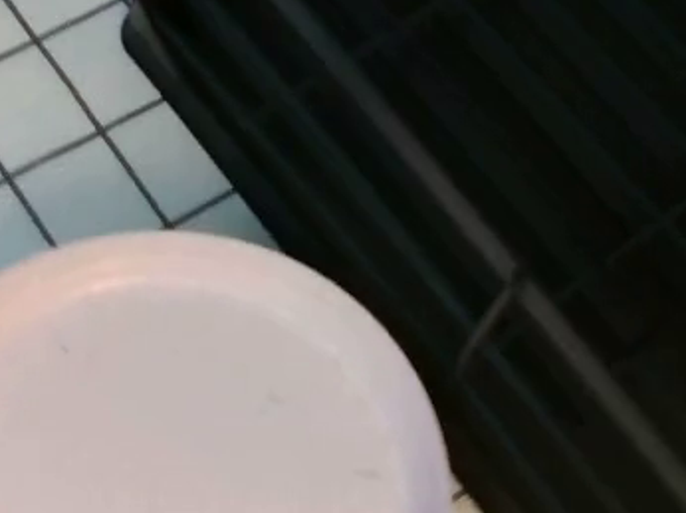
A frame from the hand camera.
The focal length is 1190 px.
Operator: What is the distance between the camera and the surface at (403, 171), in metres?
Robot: I'd estimate 0.457 m.
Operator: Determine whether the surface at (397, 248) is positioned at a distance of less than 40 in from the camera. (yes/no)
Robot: yes
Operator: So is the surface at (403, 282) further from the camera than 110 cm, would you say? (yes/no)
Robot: no
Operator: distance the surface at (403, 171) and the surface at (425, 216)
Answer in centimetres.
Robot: They're about 2.1 cm apart.
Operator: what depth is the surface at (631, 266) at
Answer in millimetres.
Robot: 453 mm, roughly.
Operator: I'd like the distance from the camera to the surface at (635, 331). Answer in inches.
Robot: About 17.3 in from the camera.
